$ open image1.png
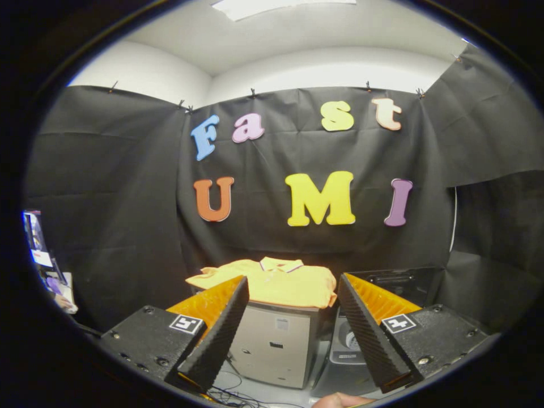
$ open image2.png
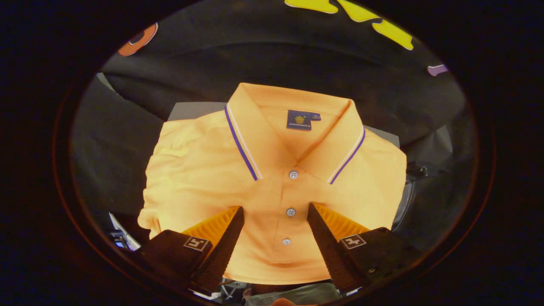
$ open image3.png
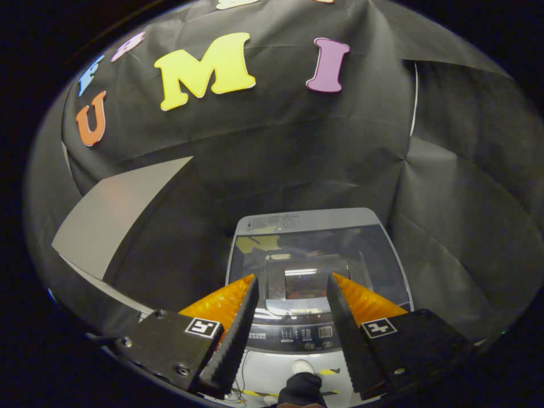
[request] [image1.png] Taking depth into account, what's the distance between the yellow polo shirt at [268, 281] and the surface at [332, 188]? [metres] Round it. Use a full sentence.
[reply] The yellow polo shirt at [268, 281] and the surface at [332, 188] are 0.61 m apart.
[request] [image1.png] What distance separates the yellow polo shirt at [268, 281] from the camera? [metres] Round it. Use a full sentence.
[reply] The estimated depth of the yellow polo shirt at [268, 281] from the camera is 0.50 m.
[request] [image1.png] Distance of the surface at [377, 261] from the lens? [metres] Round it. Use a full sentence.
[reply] Looking through the camera, the surface at [377, 261] is about 0.83 m away.
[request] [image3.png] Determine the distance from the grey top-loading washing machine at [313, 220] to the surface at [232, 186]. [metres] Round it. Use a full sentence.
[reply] The actual distance between the grey top-loading washing machine at [313, 220] and the surface at [232, 186] is close to 0.49 m.
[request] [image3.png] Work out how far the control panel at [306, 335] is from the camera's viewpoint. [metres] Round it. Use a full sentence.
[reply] The distance from the camera to the control panel at [306, 335] is 0.24 m.
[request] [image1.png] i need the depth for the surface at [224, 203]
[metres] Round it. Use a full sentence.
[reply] The photo places the surface at [224, 203] at a depth of 1.10 m.
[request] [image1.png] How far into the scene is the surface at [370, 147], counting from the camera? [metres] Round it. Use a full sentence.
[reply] Measured from the camera, the surface at [370, 147] is 0.79 m away.
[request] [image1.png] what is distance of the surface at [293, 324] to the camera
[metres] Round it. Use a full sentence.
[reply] The camera is separated from the surface at [293, 324] by 0.36 m.
